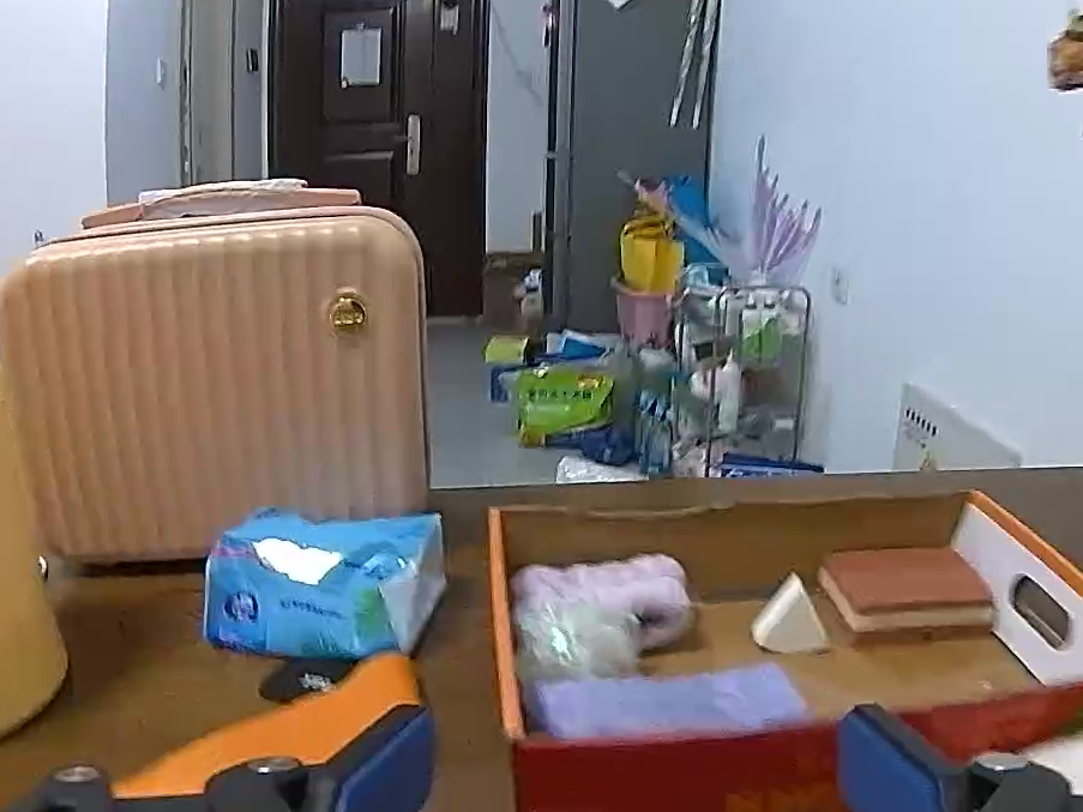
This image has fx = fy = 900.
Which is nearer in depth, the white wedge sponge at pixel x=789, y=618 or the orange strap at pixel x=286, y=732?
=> the orange strap
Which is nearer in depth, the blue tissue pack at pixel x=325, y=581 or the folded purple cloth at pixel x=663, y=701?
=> the folded purple cloth
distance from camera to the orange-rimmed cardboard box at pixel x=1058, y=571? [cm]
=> about 49.7cm
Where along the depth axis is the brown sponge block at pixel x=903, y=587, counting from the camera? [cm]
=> about 54.4cm
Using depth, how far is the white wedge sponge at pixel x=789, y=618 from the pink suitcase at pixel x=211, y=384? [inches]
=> about 15.6in
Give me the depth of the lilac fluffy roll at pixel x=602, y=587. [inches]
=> about 20.3in
